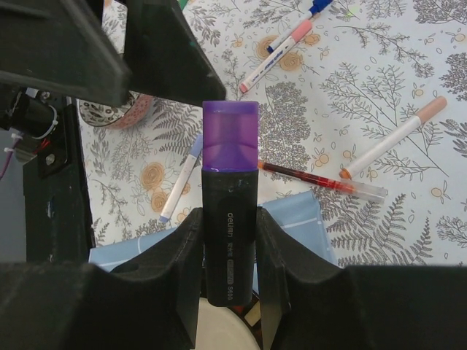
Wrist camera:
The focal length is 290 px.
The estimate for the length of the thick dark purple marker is 10.3 cm.
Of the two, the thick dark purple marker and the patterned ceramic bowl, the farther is the patterned ceramic bowl.
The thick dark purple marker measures 2.5 cm across.
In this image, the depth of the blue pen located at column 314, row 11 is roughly 36.8 cm.
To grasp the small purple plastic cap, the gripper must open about 2.5 cm.
